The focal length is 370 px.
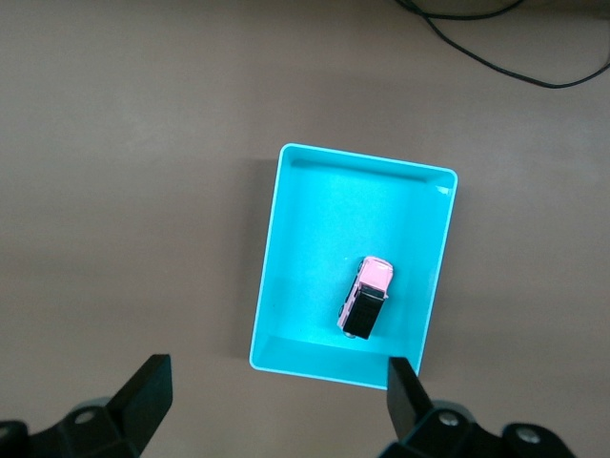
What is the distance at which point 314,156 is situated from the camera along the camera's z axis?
53.5 centimetres

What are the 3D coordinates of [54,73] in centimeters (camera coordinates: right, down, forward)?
(-40.5, -25.1, 58.5)

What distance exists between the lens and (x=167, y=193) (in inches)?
23.69

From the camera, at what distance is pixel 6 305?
24.57 inches

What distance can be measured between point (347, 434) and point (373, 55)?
0.632 meters

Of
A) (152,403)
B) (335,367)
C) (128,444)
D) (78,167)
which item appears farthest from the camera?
(78,167)

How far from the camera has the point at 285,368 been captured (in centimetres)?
52.8

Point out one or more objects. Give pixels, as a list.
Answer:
- bin (276, 257)

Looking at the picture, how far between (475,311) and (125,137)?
2.105 feet

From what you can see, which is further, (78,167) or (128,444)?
(78,167)

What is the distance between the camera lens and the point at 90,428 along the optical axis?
0.101m

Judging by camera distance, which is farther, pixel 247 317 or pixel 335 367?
pixel 247 317

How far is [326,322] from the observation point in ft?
2.036

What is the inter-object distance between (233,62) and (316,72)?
13.2cm

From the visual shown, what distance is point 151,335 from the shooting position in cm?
62.6

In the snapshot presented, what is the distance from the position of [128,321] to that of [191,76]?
41.8 cm

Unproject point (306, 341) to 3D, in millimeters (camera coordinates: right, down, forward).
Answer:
(-1, 187, 624)

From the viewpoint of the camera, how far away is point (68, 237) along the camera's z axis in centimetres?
61.1
